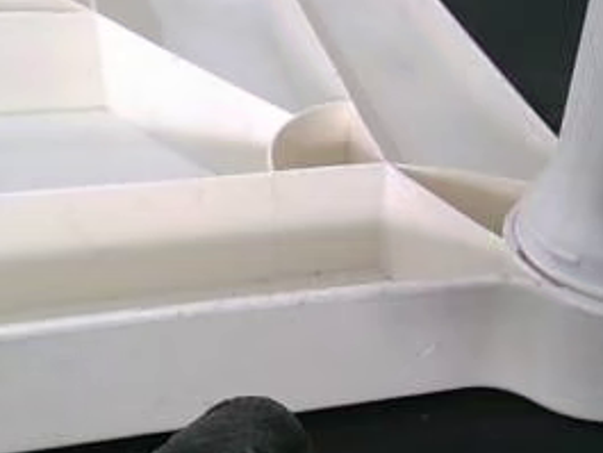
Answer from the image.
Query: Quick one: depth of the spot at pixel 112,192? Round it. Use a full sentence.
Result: The range from the camera to the spot at pixel 112,192 is 0.22 m.
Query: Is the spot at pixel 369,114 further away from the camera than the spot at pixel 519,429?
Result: Yep.
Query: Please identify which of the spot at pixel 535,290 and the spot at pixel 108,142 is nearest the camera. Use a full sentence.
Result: Weighing the spot at pixel 535,290 against the spot at pixel 108,142 for camera distance, the nearer is the spot at pixel 535,290.
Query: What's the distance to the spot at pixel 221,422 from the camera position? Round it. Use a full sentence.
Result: The spot at pixel 221,422 lies at roughly 0.09 m from the camera.
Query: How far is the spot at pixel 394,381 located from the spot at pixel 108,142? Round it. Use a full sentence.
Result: The distance separating the spot at pixel 394,381 and the spot at pixel 108,142 is roughly 0.13 m.
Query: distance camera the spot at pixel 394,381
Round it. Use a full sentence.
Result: The camera's distance to the spot at pixel 394,381 comes out to 0.21 m.
